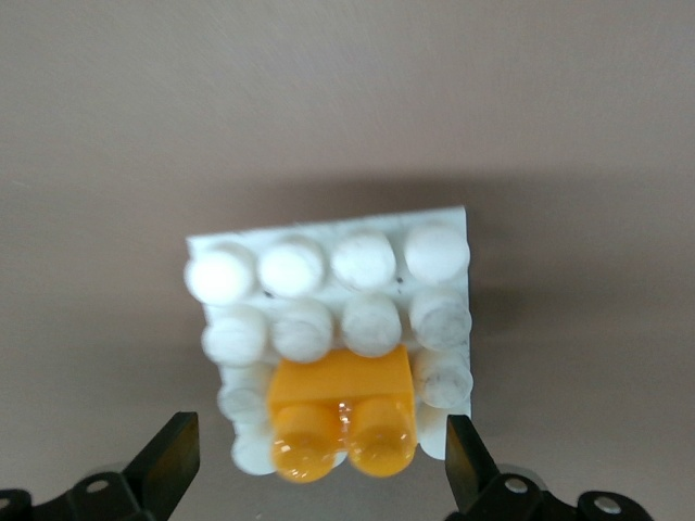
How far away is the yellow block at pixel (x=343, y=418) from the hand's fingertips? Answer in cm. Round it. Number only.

1

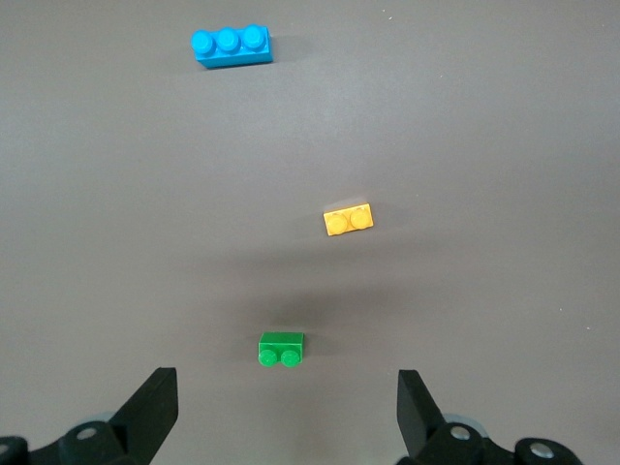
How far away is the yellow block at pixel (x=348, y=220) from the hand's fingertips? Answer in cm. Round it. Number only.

35

